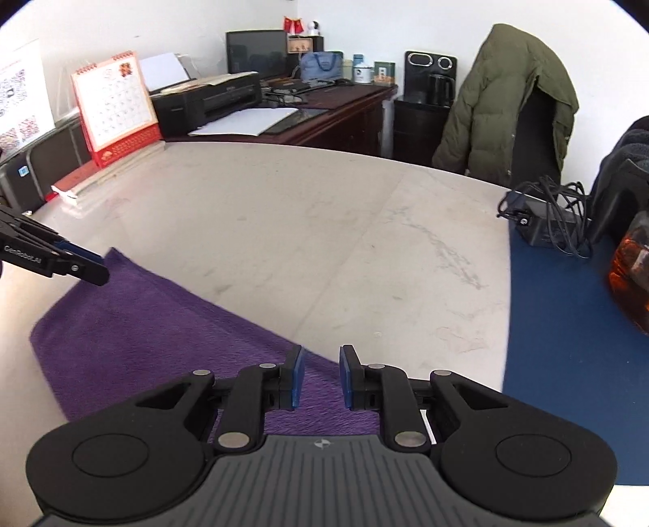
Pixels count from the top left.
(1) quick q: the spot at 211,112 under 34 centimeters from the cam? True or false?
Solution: false
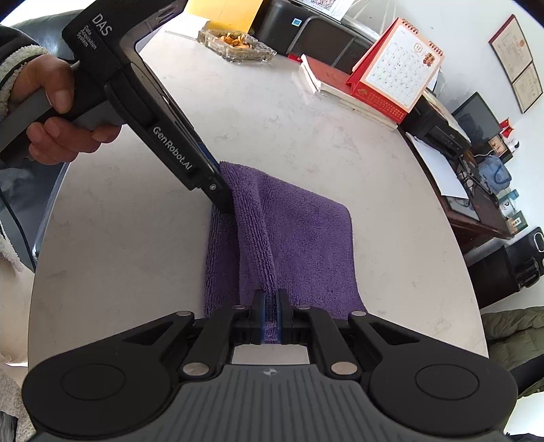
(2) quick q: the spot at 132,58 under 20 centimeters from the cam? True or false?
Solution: true
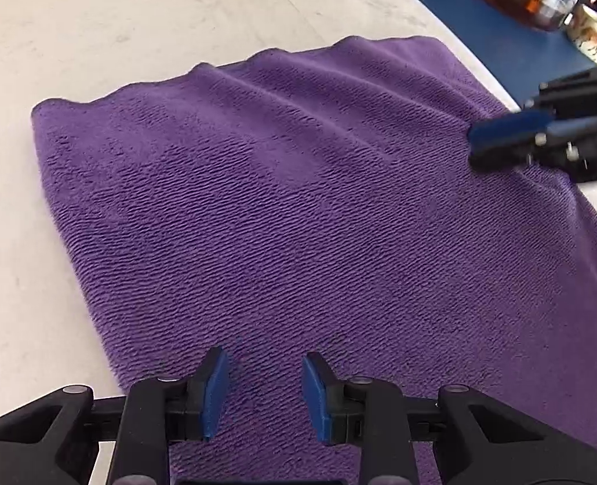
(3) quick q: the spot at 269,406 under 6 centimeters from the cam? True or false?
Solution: false
